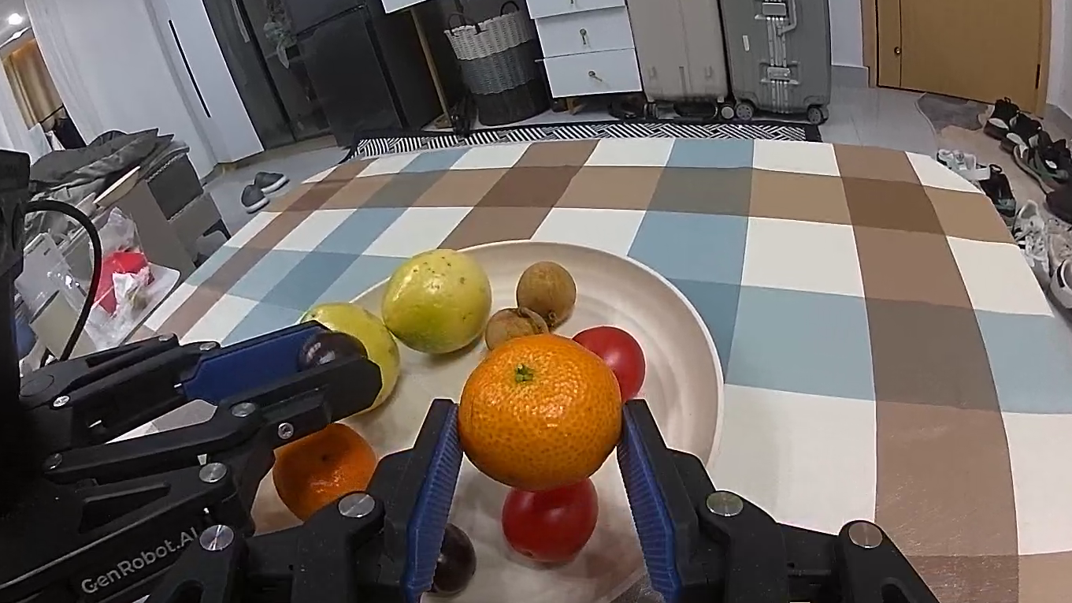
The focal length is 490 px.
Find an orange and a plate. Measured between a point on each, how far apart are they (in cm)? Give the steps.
Orange: at (539, 410), depth ≈ 10.8 cm
Plate: at (517, 602), depth ≈ 13.1 cm
Difference in the image plane ≈ 7.1 cm
Depth difference = 13.1 - 10.8 = 2.3 cm
Total distance = √(difference in the image plane² + depth difference²) = √(7.1² + 2.3²) = 7.5 cm
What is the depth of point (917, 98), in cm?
132.1
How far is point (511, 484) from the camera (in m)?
0.113
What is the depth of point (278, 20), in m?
1.892
